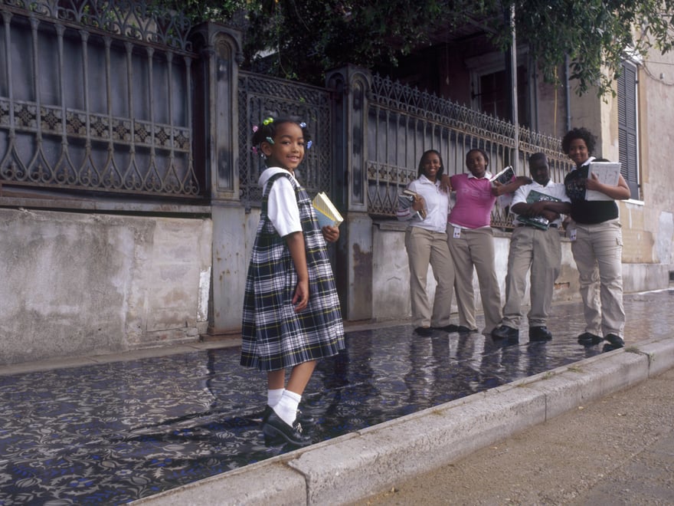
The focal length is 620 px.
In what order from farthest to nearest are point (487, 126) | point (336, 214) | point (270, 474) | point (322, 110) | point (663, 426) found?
point (487, 126) > point (322, 110) > point (663, 426) > point (336, 214) > point (270, 474)

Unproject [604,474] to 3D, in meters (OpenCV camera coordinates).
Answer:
(1.17, 0.97, 2.73)

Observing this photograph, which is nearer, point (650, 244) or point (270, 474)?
point (270, 474)

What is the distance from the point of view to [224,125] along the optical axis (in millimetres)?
5814

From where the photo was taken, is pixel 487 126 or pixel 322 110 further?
pixel 487 126

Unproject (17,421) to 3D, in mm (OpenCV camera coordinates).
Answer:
(-1582, 832, 3078)

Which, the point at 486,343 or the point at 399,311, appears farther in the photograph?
the point at 399,311

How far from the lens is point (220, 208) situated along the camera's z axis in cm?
573

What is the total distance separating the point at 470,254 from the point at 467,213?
1.40 ft

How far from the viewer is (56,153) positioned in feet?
16.2

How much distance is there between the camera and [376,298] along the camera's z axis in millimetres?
7150

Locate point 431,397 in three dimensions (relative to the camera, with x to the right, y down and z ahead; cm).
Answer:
(55, 84, 361)

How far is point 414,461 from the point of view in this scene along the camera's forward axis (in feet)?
8.92

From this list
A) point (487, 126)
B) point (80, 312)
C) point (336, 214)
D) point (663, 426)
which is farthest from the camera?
point (487, 126)

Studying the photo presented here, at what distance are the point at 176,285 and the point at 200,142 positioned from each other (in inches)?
53.5

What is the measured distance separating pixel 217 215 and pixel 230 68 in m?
1.40

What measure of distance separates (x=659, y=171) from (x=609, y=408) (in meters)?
11.3

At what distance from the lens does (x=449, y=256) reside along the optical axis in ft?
21.0

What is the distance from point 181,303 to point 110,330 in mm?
673

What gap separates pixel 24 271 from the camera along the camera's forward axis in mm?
4522

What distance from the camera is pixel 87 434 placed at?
2882 millimetres

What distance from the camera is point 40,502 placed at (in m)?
2.11

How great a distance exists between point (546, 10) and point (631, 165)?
6392 mm
